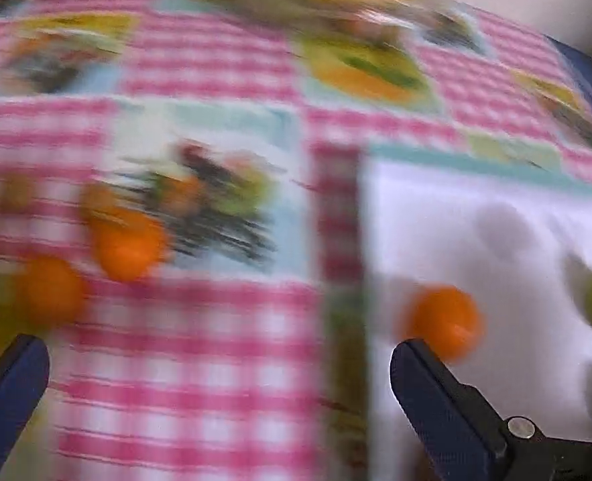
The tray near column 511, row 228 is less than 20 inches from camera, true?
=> Yep.
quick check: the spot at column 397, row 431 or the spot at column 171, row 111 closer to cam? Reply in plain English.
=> Closer: the spot at column 397, row 431
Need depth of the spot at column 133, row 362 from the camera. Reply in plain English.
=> I'd say 6.9 inches.
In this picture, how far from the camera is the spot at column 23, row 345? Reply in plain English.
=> Depth: 3.3 inches.
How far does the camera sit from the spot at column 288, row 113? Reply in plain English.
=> I'd estimate 10.4 inches.
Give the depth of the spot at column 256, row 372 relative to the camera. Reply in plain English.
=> Estimated at 7.3 inches.
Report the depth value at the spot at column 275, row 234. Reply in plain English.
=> Roughly 8.8 inches from the viewpoint.
